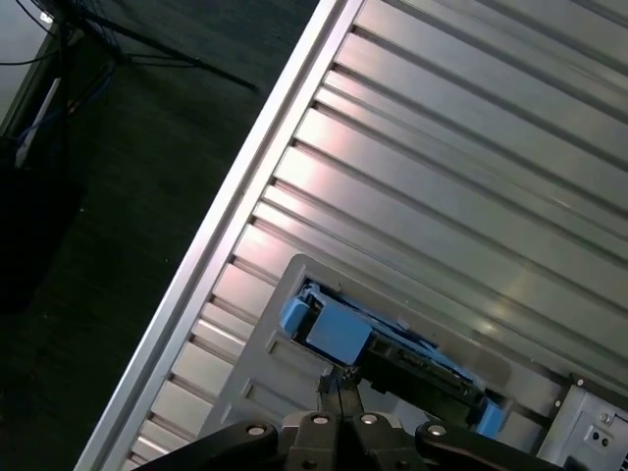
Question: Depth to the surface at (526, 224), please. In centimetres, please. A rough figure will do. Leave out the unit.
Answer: 35

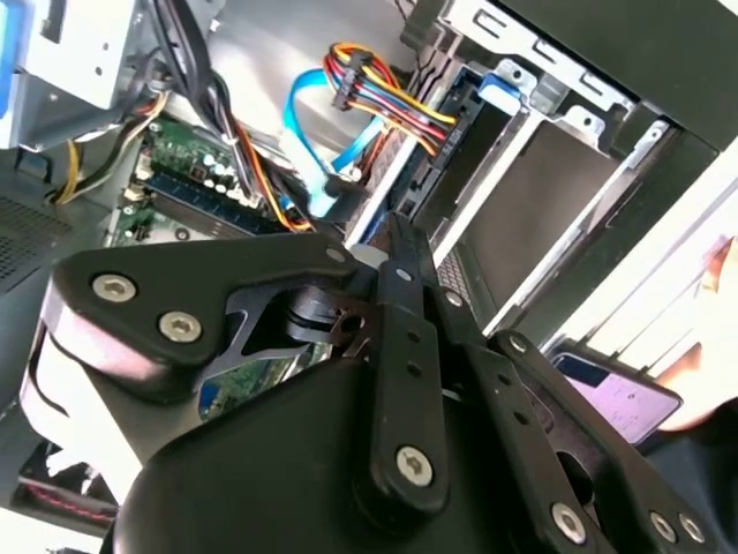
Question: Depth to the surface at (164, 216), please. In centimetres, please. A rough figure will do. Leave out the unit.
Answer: 36

